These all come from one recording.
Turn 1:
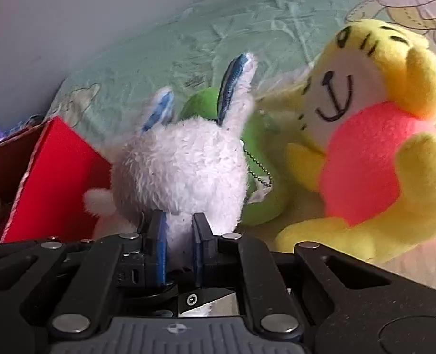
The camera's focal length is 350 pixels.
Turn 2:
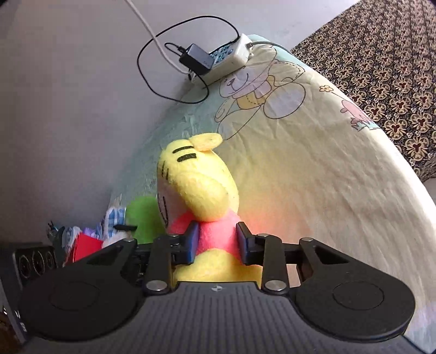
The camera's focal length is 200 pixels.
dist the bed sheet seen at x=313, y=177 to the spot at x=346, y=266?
0.121m
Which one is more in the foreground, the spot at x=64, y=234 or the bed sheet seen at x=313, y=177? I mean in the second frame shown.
the bed sheet seen at x=313, y=177
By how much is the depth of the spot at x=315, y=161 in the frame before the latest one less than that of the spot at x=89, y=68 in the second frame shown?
0.168m
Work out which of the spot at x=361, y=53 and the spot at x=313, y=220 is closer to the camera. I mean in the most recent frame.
the spot at x=313, y=220
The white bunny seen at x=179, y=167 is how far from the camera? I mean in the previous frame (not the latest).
0.143m
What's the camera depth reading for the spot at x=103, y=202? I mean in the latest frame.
0.837m
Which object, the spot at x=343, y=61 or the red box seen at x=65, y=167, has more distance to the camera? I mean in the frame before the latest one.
the red box seen at x=65, y=167
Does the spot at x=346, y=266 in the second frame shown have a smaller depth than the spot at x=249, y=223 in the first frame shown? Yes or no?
yes
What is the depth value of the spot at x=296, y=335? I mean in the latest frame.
0.036m
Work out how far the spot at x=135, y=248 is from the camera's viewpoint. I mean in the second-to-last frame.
0.104m
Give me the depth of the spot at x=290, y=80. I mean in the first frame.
0.361m
